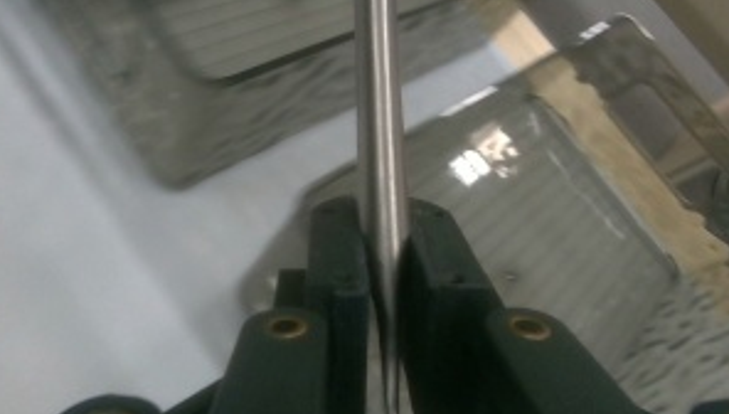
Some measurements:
Please estimate how far the thin steel utensil at (x=375, y=82) lies from point (x=240, y=55). (in centimetres) Tell me briefly.
Straight line: 19.1 cm.
How far is point (x=11, y=124) located from point (x=195, y=237) in centimetres? Tell me briefly.
Best guess: 8.4 cm.
What depth does the camera see the thin steel utensil at (x=375, y=82) at in centimetres? Tell me briefly.
Roughly 9.2 cm from the viewpoint.
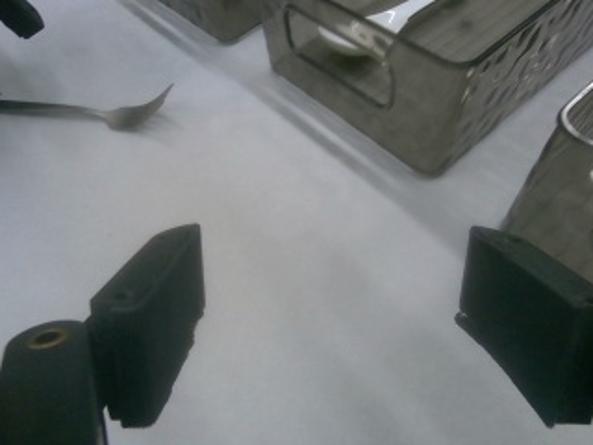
Please estimate how far point (x=345, y=186) lies from the fork at (x=80, y=110). (in centimetres) Tell me briefly.
Straight line: 20.3 cm.
How far is point (x=251, y=327) located from point (x=41, y=184) in centimetres? Tell me briefly.
Best guess: 17.2 cm.
What depth does the camera see the fork at (x=80, y=110) at in centimetres? Tell me briefly.
Roughly 29.0 cm from the viewpoint.
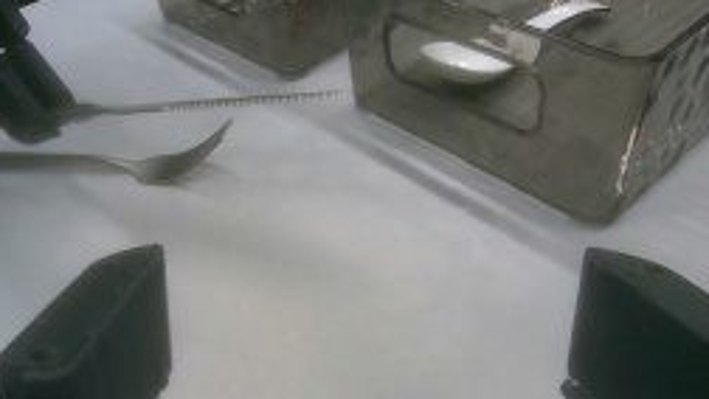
Please estimate how far point (x=99, y=330) lies from the fork at (x=85, y=164). (in centimetres) Tell me briefly.
Straight line: 27.7 cm.
How far is the knife at (x=184, y=102) located from point (x=592, y=355) in centimetres? Tell me briefly.
Best guess: 30.6 cm.
What depth does the camera see the knife at (x=184, y=102) at in centimetres? Tell me briefly.
Roughly 35.8 cm from the viewpoint.
